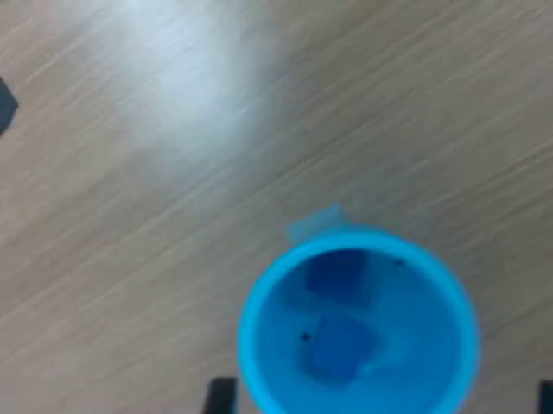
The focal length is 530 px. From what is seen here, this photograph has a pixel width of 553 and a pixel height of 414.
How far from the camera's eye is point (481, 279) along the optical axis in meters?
0.287

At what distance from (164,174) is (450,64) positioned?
16.4 cm

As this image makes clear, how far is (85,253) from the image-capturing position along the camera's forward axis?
31.3 centimetres

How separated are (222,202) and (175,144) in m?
0.042

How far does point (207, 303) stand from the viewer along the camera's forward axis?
309mm

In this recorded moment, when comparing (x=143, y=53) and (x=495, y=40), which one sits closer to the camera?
(x=495, y=40)

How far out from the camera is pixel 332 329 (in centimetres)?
29.4

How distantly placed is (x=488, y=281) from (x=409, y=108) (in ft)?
0.337

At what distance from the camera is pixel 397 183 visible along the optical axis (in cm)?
28.5

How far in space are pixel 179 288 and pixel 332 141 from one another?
123 millimetres

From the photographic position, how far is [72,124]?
302 millimetres

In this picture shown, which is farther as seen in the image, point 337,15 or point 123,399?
point 123,399

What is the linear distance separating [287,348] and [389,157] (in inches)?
4.53

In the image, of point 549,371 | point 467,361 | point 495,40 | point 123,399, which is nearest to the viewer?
point 467,361

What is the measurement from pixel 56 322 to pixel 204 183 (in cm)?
12.6

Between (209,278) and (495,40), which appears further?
(209,278)

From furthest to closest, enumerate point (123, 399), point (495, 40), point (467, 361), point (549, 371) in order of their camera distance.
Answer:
point (123, 399) → point (549, 371) → point (495, 40) → point (467, 361)

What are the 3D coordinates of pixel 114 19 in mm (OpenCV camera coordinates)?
(-88, -104, 291)

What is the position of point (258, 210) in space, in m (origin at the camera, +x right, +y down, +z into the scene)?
(-0.010, 0.001, 0.297)

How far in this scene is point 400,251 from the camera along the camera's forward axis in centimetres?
21.5

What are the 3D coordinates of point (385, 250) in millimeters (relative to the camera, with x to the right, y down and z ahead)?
(45, 17, 217)

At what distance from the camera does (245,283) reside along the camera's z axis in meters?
0.304

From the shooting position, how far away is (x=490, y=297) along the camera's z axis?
0.288 m
